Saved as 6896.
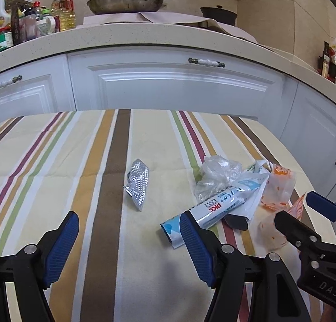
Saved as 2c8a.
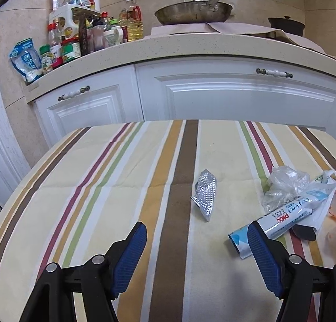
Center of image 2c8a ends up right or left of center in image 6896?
left
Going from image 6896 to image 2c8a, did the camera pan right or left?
left
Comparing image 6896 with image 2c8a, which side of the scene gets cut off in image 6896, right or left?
left
